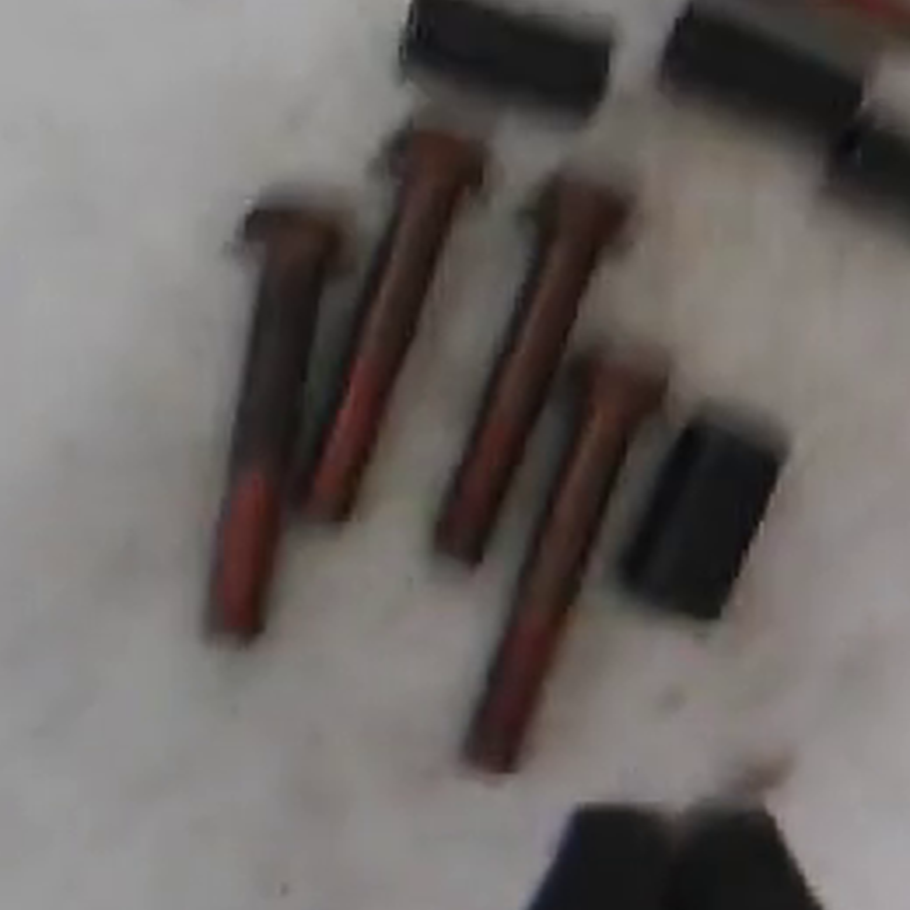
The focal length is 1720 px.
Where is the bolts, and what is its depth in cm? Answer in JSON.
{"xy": [533, 358], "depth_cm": 26.3}
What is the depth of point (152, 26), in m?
0.264
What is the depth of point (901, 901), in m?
0.274
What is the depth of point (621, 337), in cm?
27.5
